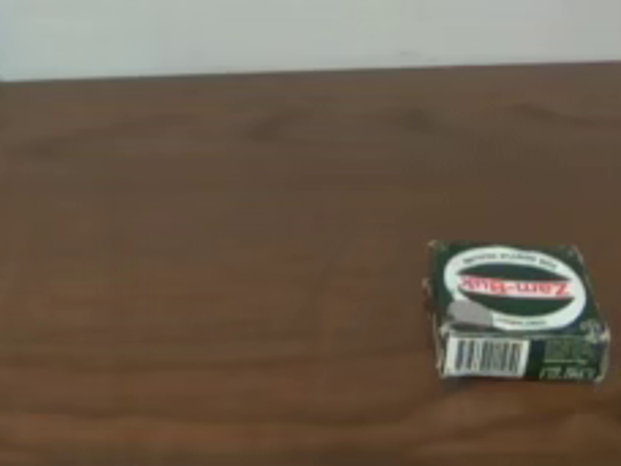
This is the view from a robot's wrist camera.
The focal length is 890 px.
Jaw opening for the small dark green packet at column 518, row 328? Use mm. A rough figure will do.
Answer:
63 mm.
